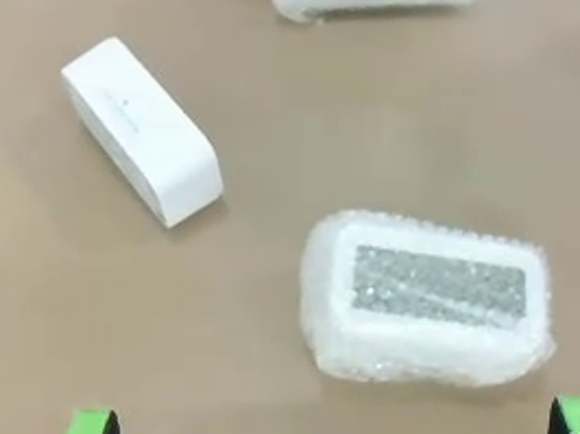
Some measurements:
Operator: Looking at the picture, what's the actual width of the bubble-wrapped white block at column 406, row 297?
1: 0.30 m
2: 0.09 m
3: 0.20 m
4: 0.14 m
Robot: 2
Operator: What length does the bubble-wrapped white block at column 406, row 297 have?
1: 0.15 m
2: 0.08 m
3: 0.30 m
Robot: 1
